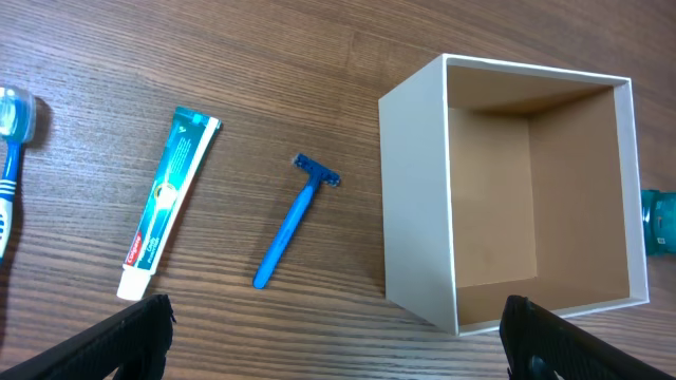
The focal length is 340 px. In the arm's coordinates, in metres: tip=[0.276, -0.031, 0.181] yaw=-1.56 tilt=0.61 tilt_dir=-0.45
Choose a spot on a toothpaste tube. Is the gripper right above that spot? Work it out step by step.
Toothpaste tube: at (195, 127)
Spot straight below the gripper: (266, 252)
Gap right in the image ~ -0.057 m
Gap up in the image ~ 0.096 m
Image right, in the arm's axes = (cos(yaw), sin(yaw)) = (cos(-1.56), sin(-1.56)) = (0.011, -1.000)
Image up, in the arm's axes = (-sin(yaw), cos(yaw)) = (1.000, 0.011)
Move = gap right * image right + gap up * image up = -0.057 * (0.011, -1.000) + 0.096 * (1.000, 0.011) = (0.095, 0.058) m
Target = tip + move = (0.276, -0.031) + (0.095, 0.058) = (0.371, 0.027) m
Length of the move = sqrt(0.095**2 + 0.058**2) = 0.111 m
Lined up (within 0.02 m)? 0.111 >= 0.02, so no
